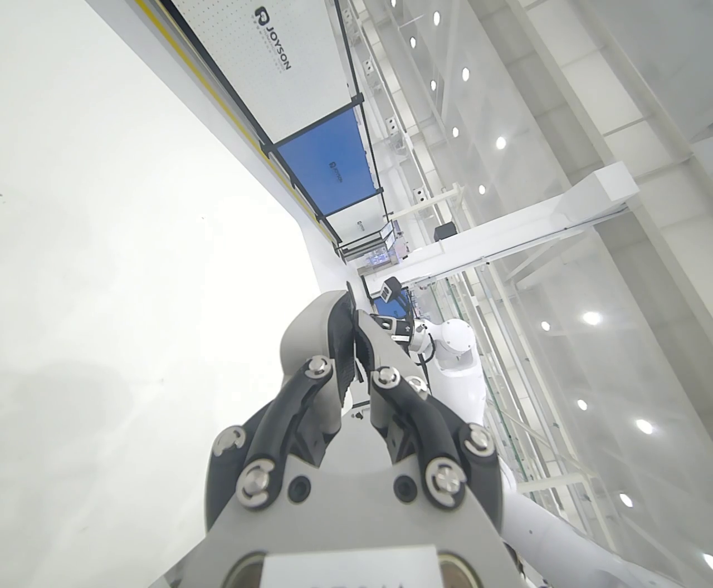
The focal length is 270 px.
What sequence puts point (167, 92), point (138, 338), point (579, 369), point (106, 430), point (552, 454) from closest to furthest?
point (106, 430) → point (138, 338) → point (167, 92) → point (579, 369) → point (552, 454)

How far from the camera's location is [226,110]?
183.3cm

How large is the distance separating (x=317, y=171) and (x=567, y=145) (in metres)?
2.838

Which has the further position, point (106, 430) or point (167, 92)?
point (167, 92)

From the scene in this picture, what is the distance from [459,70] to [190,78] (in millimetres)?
4302

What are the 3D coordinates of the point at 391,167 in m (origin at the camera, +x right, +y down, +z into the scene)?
(0.781, -2.745, 4.826)

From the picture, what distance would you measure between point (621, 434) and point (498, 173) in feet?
13.042

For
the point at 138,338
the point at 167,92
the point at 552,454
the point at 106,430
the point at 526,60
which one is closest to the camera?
the point at 106,430

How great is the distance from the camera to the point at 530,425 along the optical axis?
4576 mm

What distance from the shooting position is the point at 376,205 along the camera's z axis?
3.475 m

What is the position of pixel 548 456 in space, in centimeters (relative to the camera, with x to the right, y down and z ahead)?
(347.6, 255.8, 436.4)

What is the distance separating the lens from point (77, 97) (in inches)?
9.07

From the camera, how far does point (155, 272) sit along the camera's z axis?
26.2 cm

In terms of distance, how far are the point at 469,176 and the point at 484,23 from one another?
195.7 centimetres

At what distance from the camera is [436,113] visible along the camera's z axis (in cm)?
479.3

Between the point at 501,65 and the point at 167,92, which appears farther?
the point at 501,65

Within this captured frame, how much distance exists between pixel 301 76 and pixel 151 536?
240.3cm

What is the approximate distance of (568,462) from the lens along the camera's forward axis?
12.984 feet

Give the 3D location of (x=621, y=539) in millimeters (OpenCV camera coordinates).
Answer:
(3905, 3297, 3311)

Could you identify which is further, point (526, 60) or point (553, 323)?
point (553, 323)

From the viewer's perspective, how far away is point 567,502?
4106mm

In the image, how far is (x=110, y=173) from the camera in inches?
9.64

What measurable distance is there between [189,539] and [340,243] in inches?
163.66
